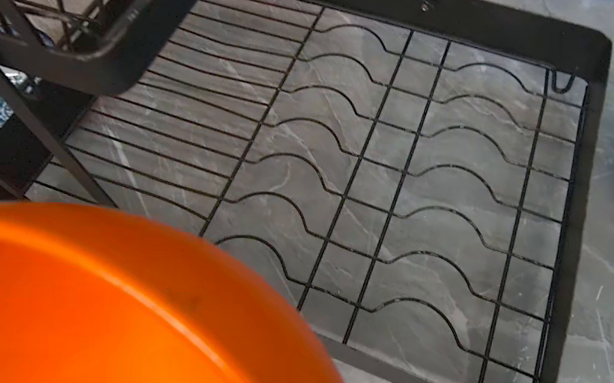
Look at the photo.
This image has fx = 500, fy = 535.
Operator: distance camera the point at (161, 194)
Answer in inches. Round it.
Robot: 17 inches
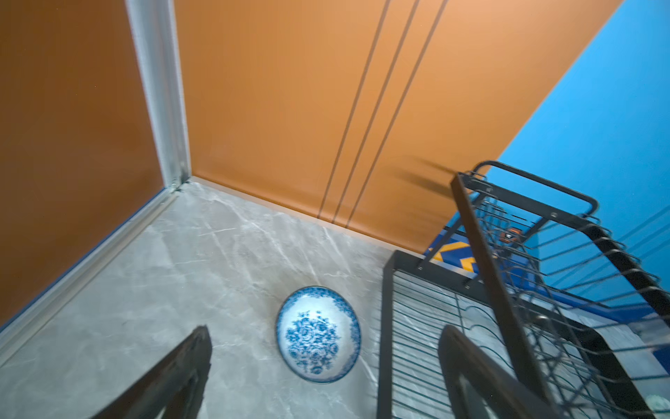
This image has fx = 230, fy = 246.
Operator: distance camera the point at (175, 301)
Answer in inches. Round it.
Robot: 14 inches
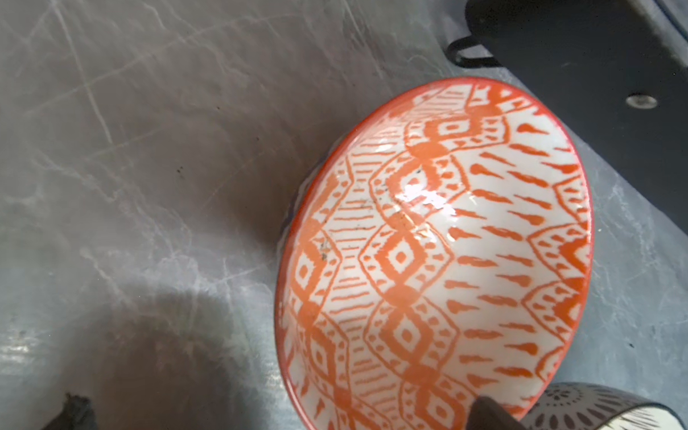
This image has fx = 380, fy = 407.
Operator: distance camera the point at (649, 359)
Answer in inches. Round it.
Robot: 12 inches
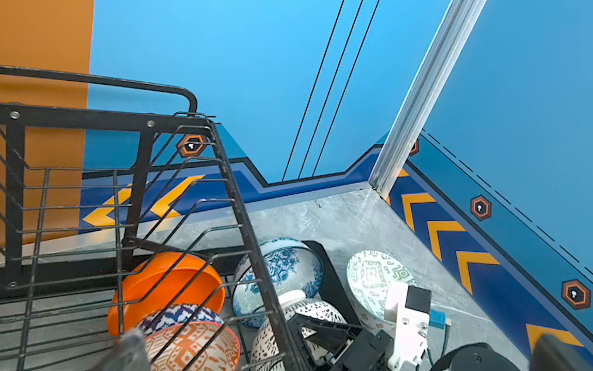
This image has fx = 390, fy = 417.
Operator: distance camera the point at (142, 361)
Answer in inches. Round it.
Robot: 4 inches
